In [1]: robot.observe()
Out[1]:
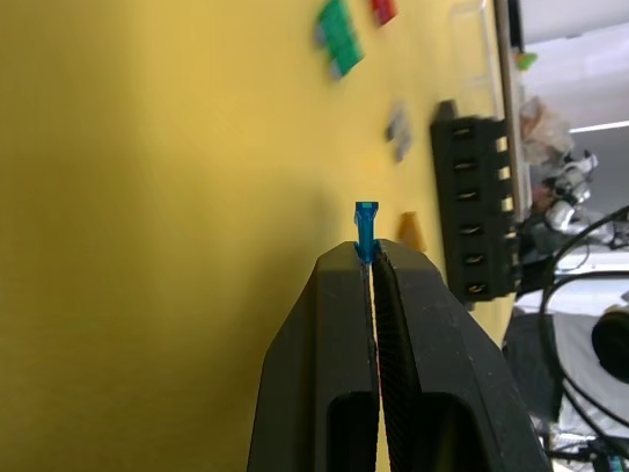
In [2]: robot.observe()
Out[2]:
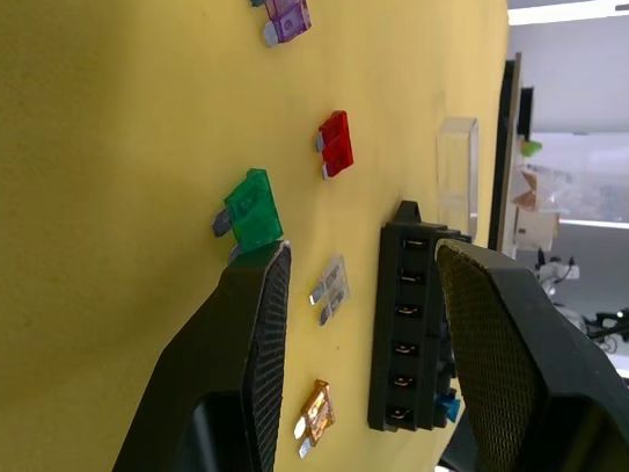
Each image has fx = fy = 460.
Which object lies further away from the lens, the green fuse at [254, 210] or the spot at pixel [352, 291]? From the camera's viewpoint, the farther of the green fuse at [254, 210] and the spot at pixel [352, 291] is the spot at pixel [352, 291].
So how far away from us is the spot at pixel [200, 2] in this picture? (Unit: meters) Along the camera's viewing axis, the spot at pixel [200, 2] is 0.090m out.
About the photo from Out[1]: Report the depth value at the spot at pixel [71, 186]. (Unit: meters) The camera depth at the spot at pixel [71, 186] is 0.063m.
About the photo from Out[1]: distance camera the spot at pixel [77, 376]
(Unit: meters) The spot at pixel [77, 376] has a depth from the camera of 0.062m.
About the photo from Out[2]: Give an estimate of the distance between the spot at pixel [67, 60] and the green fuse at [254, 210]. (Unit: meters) Taking depth into account, the spot at pixel [67, 60] and the green fuse at [254, 210] are 0.052m apart.
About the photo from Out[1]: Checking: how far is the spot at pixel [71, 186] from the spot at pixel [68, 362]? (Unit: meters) A string stretched from the spot at pixel [71, 186] to the spot at pixel [68, 362] would measure 0.024m.
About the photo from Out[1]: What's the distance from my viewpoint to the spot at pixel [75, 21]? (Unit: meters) The photo places the spot at pixel [75, 21] at a depth of 0.064m.
